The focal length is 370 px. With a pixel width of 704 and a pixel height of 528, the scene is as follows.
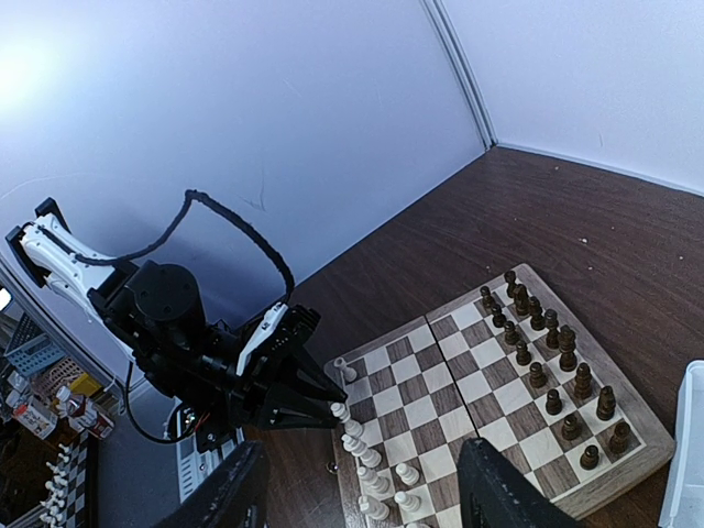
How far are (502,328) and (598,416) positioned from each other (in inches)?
5.91

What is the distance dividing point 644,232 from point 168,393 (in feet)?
2.261

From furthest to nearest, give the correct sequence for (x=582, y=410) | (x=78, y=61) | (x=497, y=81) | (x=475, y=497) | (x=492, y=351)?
(x=497, y=81)
(x=78, y=61)
(x=492, y=351)
(x=582, y=410)
(x=475, y=497)

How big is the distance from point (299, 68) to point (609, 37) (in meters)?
0.530

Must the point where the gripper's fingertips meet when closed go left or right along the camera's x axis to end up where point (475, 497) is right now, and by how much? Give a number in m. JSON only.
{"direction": "right", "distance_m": 0.028}

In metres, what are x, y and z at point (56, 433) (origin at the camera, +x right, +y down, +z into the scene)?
(-0.675, 0.387, 0.583)

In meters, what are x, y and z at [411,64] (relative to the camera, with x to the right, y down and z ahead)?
(0.114, -0.410, 0.699)

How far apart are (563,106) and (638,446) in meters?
0.569

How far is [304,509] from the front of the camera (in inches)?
13.19

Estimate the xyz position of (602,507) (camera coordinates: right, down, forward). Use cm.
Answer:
(19.7, 19.9, 20.9)

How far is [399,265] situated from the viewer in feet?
1.968

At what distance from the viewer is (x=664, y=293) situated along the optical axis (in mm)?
316

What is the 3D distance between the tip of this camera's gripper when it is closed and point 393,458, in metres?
0.267

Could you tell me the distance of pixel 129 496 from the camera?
43.9 cm

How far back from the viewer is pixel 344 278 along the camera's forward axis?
641 mm

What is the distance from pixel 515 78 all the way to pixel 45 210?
32.55 inches

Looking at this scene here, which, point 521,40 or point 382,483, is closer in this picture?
point 382,483

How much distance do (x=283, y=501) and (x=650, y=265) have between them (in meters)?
0.509

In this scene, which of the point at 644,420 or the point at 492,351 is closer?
the point at 644,420

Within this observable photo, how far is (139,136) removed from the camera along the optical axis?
21.80 inches

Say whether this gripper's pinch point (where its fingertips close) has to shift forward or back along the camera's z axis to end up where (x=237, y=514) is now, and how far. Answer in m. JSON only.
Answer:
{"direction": "back", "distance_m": 0.025}

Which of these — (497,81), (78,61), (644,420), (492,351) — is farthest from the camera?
(497,81)

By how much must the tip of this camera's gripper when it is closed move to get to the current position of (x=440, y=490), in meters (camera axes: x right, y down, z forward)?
(0.070, 0.142, 0.182)

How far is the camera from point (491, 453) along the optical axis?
7.8 cm

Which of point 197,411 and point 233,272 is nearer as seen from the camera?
point 197,411

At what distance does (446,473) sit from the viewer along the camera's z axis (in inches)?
11.17

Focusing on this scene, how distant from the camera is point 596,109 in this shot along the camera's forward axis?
496mm
